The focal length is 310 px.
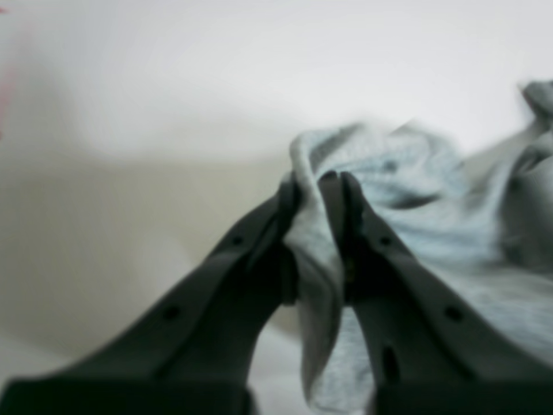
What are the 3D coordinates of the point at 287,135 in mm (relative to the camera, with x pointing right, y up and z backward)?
(10, 59, -257)

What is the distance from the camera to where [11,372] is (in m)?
0.187

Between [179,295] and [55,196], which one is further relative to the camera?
[55,196]

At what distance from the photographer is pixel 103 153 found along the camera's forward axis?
0.237 m

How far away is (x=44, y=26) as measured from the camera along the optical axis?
0.271 meters

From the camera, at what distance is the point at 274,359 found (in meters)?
0.195

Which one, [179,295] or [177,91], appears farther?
[177,91]

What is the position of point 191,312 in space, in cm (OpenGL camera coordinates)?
(-1.6, -2.1, -6.4)

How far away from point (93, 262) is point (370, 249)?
0.190m

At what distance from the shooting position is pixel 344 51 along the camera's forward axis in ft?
0.981

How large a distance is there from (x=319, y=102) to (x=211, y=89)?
0.296 feet

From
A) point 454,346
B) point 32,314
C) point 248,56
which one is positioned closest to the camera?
point 454,346

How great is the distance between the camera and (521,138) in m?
0.270

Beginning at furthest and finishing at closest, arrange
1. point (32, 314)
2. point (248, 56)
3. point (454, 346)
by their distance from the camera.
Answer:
1. point (248, 56)
2. point (32, 314)
3. point (454, 346)

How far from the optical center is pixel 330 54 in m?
0.295

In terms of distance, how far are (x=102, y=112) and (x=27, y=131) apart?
48 millimetres

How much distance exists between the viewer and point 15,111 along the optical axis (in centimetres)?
24.2

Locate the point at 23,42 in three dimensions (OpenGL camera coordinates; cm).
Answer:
(-19.1, 12.6, -26.3)

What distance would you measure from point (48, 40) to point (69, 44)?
15 millimetres

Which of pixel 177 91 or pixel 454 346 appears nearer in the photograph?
pixel 454 346

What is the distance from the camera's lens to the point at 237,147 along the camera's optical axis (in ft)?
0.816

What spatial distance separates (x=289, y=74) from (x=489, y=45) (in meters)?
0.239

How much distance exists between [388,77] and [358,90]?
3.8cm
